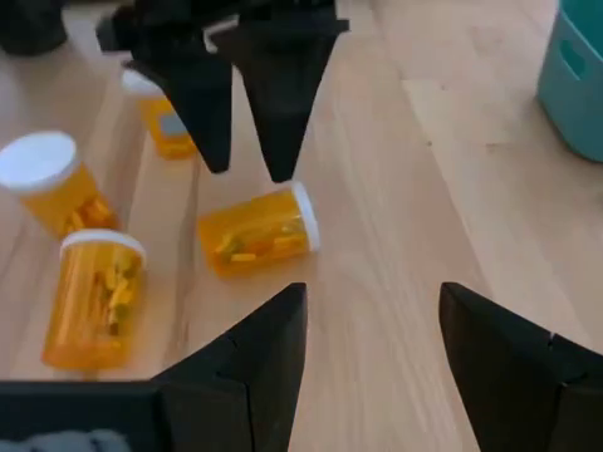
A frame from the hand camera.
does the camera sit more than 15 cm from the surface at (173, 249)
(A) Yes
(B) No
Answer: A
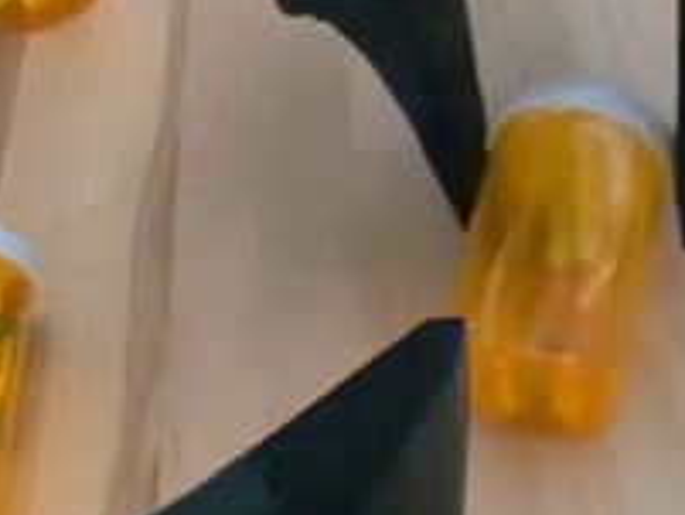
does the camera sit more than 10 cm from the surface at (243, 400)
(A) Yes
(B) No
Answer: A
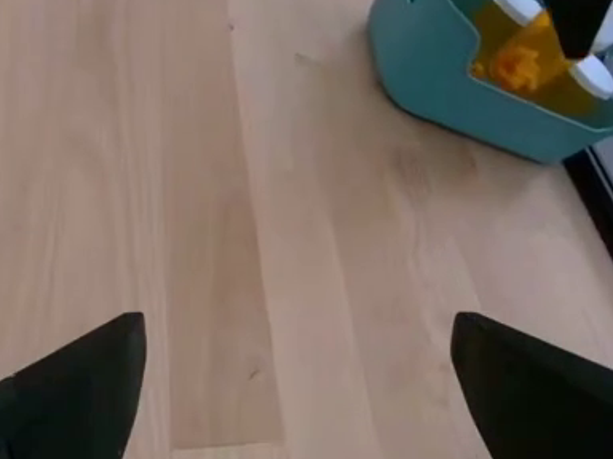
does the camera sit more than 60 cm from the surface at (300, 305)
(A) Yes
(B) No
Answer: B
